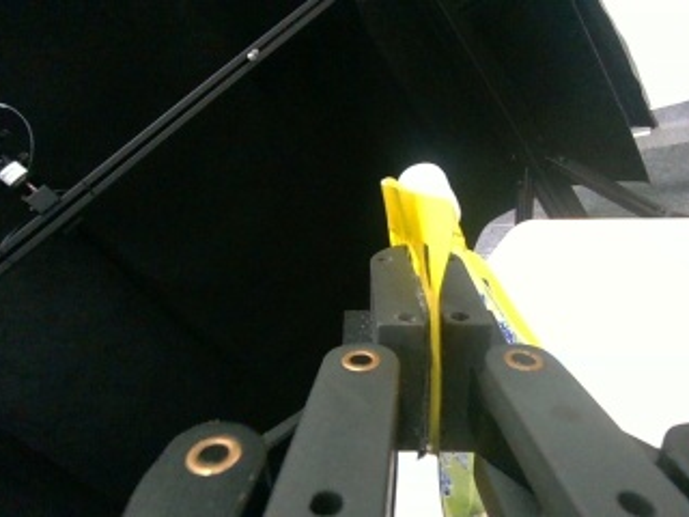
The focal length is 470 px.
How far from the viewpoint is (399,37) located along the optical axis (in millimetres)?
1227

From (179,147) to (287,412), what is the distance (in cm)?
69.7

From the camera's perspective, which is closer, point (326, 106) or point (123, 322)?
point (123, 322)

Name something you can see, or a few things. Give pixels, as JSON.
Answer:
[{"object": "stiff white cap", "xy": [429, 184]}]

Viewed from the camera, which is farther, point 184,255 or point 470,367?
point 184,255

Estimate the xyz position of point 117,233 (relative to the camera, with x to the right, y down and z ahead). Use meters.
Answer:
(-0.473, -0.052, 1.002)

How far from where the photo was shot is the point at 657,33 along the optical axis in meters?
1.361

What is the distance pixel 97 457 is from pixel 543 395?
1164 mm

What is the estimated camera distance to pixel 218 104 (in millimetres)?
1055

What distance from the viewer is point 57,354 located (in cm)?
96.5

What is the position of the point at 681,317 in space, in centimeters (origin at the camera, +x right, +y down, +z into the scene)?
(24.2, 4.3, 32.0)

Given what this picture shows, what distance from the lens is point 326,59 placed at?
1.163m

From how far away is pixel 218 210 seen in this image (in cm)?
109.1

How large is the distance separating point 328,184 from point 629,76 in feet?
3.582

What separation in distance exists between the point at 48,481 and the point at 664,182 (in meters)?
1.729

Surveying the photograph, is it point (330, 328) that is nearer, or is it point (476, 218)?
point (330, 328)

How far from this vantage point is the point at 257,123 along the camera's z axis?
3.619 ft

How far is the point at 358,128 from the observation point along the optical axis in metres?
1.223
